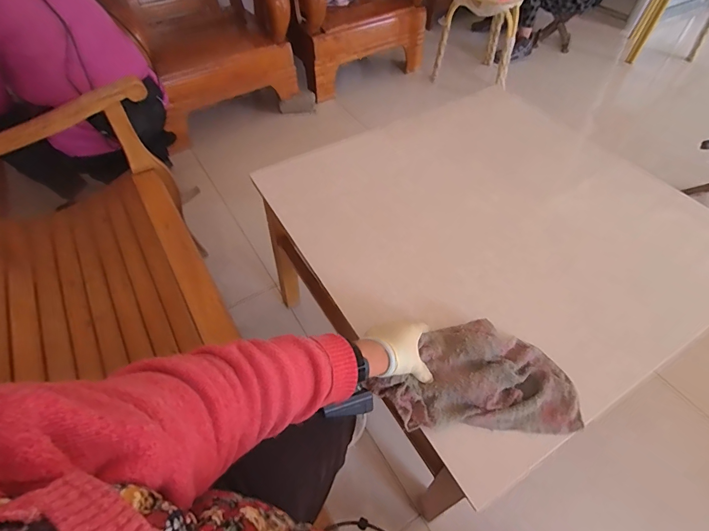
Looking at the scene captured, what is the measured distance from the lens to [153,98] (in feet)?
4.697

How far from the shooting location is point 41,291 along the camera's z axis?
3.044 feet

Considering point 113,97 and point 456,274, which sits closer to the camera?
point 456,274

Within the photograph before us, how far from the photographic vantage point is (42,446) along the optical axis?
0.164m

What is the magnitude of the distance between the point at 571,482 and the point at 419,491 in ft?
2.394

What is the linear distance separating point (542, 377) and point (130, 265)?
96.8 cm

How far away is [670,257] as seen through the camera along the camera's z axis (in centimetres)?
87.3

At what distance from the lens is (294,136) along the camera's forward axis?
6.557 ft

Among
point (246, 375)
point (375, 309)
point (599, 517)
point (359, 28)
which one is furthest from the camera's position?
point (359, 28)

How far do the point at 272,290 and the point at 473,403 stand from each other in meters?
0.894

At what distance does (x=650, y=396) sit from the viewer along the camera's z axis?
1.289 m

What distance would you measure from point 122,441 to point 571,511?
1.539 metres

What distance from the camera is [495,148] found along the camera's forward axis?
1.158 metres

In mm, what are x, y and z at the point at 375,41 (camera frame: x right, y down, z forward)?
(119, -1292, 2233)

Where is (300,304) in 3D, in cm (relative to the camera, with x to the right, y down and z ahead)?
(-18.4, 13.4, 132.9)

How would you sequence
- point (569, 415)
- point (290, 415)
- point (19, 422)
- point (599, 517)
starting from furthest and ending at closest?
point (599, 517)
point (569, 415)
point (290, 415)
point (19, 422)

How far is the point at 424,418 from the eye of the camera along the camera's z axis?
56.5 cm

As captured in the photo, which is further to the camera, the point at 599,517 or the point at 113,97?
the point at 599,517

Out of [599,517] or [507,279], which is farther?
[599,517]

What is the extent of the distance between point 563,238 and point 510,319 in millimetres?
369

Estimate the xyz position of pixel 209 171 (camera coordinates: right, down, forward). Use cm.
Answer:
(-68.3, -44.3, 182.4)

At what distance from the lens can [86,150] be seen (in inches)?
49.70

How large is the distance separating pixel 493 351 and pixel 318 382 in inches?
12.37
